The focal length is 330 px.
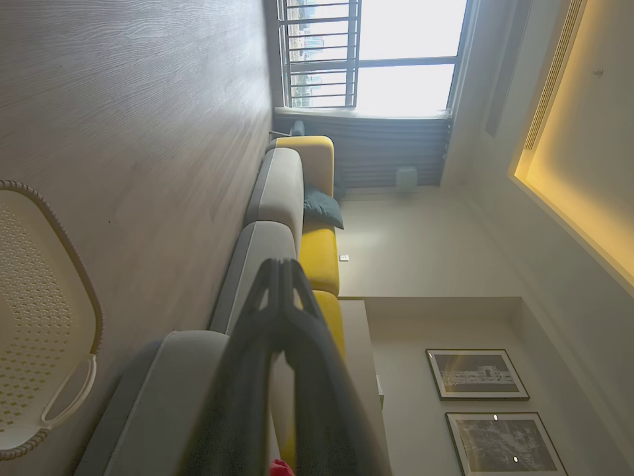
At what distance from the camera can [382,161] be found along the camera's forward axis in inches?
143.79

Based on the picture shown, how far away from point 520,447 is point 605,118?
2.432 m

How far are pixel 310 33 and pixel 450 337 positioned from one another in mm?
3145

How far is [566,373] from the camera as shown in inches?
86.56

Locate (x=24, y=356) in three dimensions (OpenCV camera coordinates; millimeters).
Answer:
(-437, 178, 437)

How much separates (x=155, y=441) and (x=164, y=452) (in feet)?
0.092

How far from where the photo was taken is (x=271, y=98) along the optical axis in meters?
3.231

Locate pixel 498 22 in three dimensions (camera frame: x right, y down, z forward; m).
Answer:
(1.791, -2.124, 3.187)

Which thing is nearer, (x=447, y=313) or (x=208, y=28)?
(x=208, y=28)

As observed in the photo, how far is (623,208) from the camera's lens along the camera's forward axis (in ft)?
7.776

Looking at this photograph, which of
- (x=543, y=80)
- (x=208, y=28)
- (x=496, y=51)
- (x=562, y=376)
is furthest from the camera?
(x=496, y=51)

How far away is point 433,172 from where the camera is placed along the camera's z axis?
3.753 meters

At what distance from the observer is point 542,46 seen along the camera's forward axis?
2892 millimetres

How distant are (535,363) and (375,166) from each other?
2301mm

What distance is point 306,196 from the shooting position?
2771 mm

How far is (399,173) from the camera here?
364.6cm

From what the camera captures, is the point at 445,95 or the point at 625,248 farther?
the point at 445,95

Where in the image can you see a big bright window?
[398,59]
